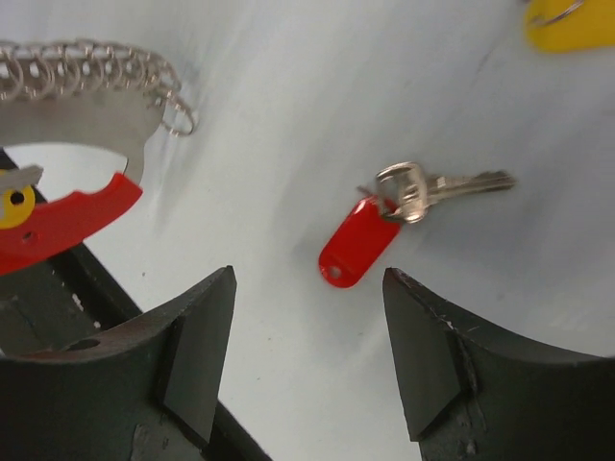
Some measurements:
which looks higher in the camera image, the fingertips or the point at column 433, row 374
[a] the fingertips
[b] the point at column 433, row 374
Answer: a
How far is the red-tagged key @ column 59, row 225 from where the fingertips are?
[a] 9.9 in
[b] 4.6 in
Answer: b
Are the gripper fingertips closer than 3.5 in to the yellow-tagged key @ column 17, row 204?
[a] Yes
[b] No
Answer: b
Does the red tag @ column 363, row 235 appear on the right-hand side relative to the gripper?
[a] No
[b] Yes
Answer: b
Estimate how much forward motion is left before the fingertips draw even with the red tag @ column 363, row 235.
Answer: 0.9 in
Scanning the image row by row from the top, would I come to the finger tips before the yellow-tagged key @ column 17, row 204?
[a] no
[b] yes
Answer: a
